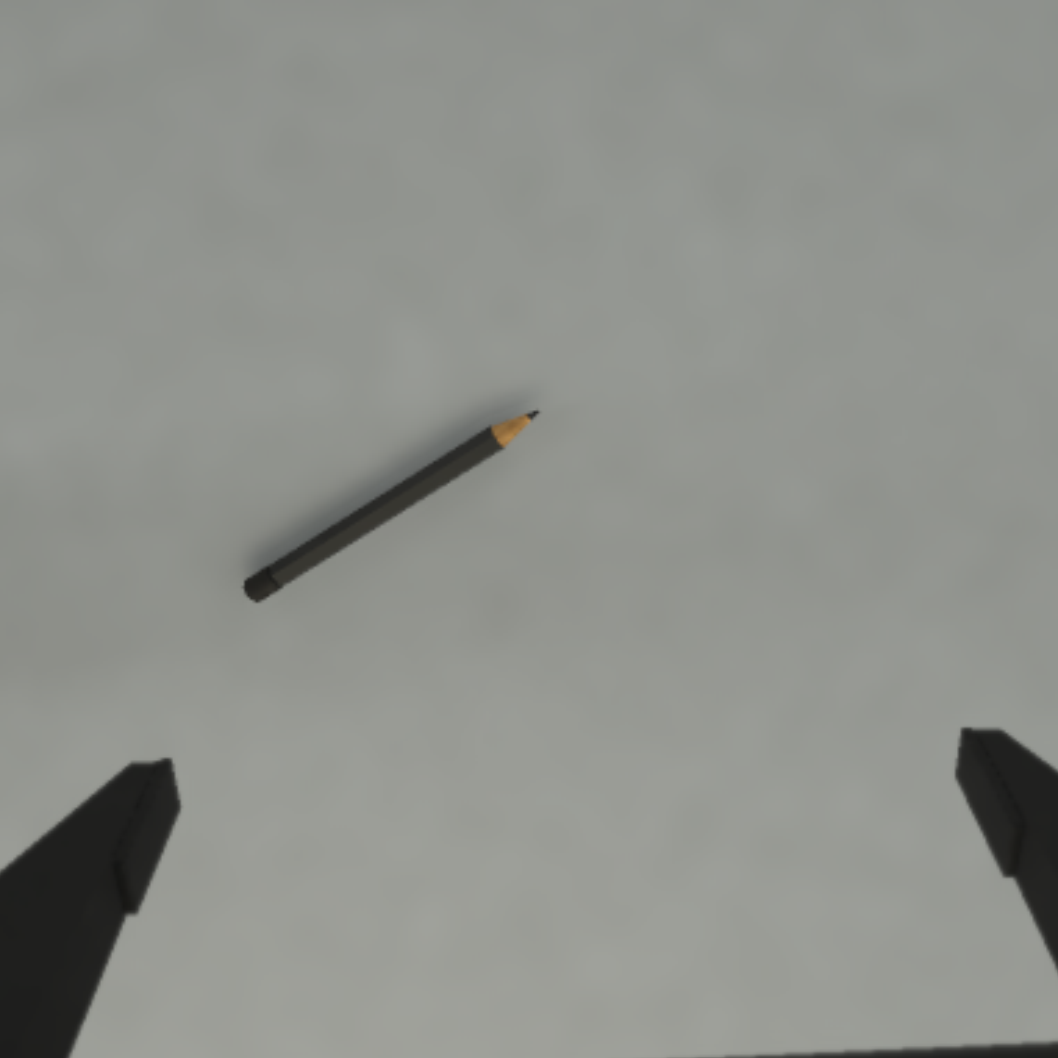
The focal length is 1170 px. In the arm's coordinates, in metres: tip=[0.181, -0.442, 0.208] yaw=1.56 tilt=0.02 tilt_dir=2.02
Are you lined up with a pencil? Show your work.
Pencil: pixel (384, 509)
Where the gripper would land: (546, 336)
Gap right in the image ≈ -0.049 m
Gap up in the image ≈ -0.049 m
Image right, in the arm's axes = (cos(yaw), sin(yaw)) = (cos(1.56), sin(1.56)) = (0.011, 1.000)
Image up, in the arm's axes = (-sin(yaw), cos(yaw)) = (-1.000, 0.011)
Move = gap right × image right + gap up × image up = -0.049 × (0.011, 1.000) + (-0.049) × (-1.000, 0.011) = (0.048, -0.050) m
New position = tip + move = (0.181, -0.442) + (0.048, -0.050) = (0.229, -0.492) m
Length of the move = √(0.048² + (-0.050)²) = 0.069 m
Lined up (within 0.02 m)? 0.069 ≥ 0.02, so no
